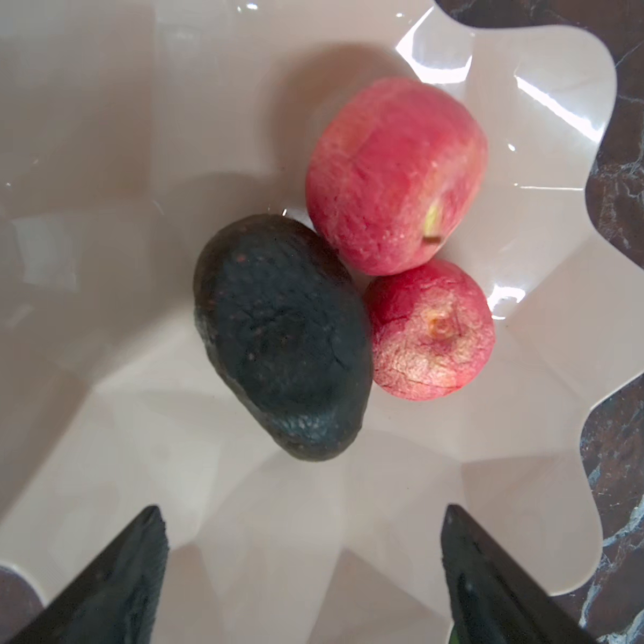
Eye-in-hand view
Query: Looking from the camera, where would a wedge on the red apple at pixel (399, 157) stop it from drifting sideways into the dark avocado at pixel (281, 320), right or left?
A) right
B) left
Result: B
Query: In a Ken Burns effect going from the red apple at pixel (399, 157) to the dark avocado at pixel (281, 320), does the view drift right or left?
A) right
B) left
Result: B
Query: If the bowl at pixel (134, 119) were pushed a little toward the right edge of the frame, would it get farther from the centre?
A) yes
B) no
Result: B
